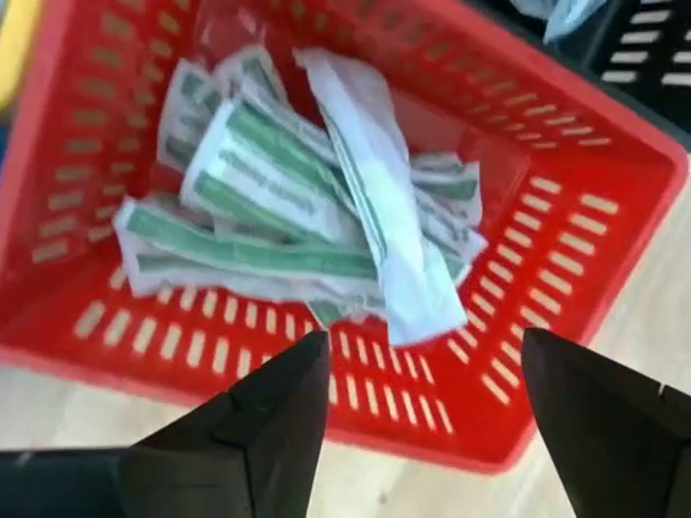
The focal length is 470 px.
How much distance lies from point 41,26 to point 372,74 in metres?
0.084

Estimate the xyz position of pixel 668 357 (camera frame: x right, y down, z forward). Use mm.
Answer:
(159, 49, 216)

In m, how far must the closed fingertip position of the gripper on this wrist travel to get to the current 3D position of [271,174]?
0.057

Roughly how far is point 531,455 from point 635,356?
70 mm

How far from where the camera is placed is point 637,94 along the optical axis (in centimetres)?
14.0

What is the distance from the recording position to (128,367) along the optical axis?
0.117m

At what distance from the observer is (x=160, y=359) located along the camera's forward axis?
4.88 inches

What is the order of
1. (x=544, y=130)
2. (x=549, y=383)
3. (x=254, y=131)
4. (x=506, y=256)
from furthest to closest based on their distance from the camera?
1. (x=506, y=256)
2. (x=544, y=130)
3. (x=254, y=131)
4. (x=549, y=383)

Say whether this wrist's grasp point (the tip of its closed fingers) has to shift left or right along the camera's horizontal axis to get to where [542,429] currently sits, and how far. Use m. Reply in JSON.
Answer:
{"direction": "right", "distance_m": 0.022}

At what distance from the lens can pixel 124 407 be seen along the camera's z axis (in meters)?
0.179

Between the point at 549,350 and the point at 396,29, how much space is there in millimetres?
83

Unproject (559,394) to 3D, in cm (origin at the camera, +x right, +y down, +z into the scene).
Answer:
(4.0, 2.6, 8.4)

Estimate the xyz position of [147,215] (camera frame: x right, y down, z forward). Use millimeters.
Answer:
(-50, -11, 121)

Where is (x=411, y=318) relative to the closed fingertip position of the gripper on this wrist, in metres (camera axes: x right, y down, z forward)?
(0.000, -0.004, 0.016)

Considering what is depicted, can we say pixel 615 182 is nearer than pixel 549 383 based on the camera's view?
No

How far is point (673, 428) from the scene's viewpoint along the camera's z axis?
0.057 metres

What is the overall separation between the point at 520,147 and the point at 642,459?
0.124 metres

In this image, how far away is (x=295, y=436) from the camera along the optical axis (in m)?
0.078

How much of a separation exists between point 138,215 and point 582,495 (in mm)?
115

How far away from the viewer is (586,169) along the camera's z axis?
144 millimetres

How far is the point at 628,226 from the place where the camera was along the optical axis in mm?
128

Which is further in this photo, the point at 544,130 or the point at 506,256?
the point at 506,256

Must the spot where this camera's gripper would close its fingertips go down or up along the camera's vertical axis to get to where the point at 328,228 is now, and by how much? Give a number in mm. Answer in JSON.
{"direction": "up", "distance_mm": 29}

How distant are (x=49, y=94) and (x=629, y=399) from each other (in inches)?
4.53

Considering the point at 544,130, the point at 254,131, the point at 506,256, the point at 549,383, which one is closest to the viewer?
the point at 549,383

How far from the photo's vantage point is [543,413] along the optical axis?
0.091 m

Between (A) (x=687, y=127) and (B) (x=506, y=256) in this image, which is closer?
(A) (x=687, y=127)
